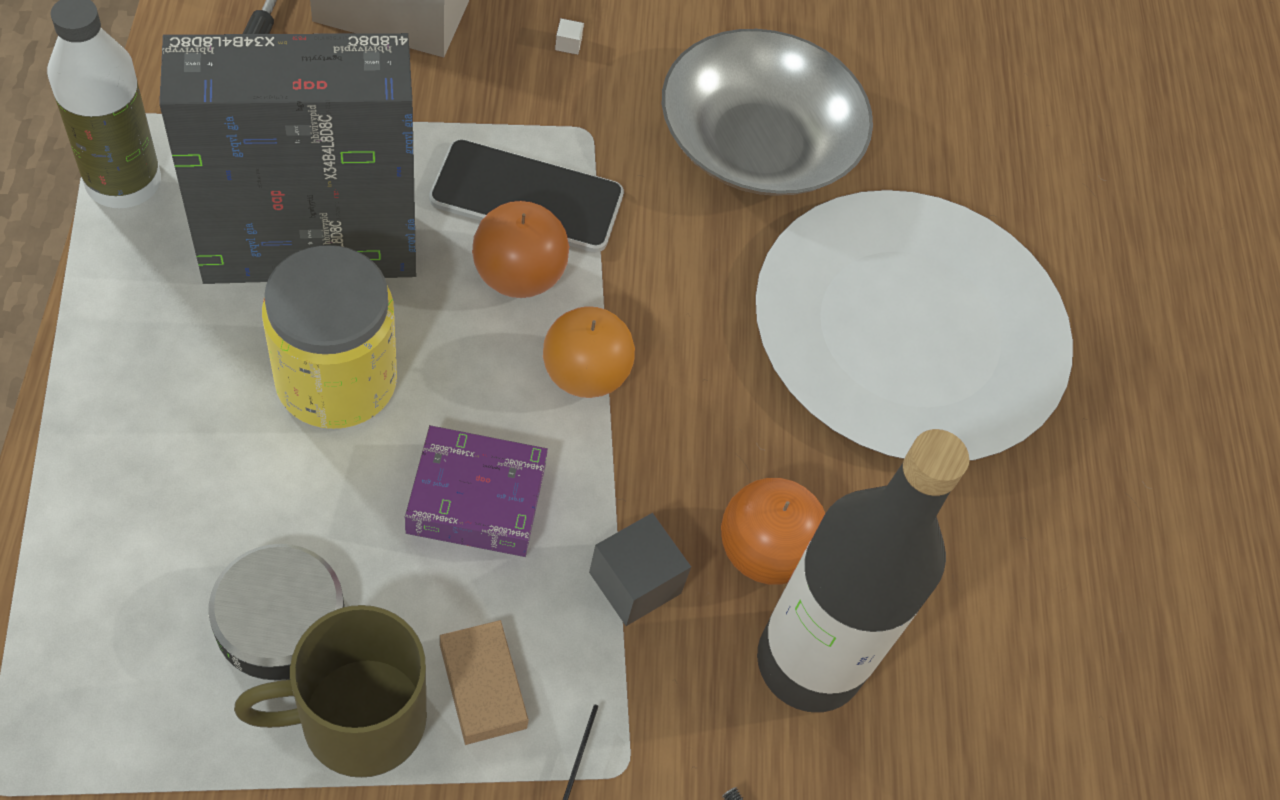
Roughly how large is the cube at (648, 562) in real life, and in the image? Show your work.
Physical size ≈ 5.9 cm
Edges: (603, 592), (674, 545)
Size in the image = √((674 - 603)² + (592 - 545)²) = 85 px
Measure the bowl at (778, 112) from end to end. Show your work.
Physical size ≈ 17.4 cm
Edges: (663, 112), (871, 112)
Size in the image = 871 - 663 = 208 px
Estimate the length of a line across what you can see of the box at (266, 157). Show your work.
Physical size ≈ 15.8 cm
Edges: (173, 159), (413, 154)
Size in the image = √((413 - 173)² + (159 - 154)²) = 240 px
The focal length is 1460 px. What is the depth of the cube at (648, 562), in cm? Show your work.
Distance = focal length × physical size / size in the image = 1460 × 5.9 / 85 = 101.3 cm
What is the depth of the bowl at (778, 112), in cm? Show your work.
Distance = focal length × physical size / size in the image = 1460 × 17.4 / 208 = 122.1 cm
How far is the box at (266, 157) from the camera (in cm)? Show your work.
Distance = focal length × physical size / size in the image = 1460 × 15.8 / 240 = 96.1 cm
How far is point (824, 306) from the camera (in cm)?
115.2
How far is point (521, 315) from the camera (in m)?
1.117
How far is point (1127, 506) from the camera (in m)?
1.097
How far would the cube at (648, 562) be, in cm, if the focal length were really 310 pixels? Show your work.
Distance = focal length × physical size / size in the image = 310 × 5.9 / 85 = 21.5 cm
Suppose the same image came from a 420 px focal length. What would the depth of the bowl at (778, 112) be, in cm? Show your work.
Distance = focal length × physical size / size in the image = 420 × 17.4 / 208 = 35.1 cm
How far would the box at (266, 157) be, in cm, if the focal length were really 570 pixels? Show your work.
Distance = focal length × physical size / size in the image = 570 × 15.8 / 240 = 37.5 cm
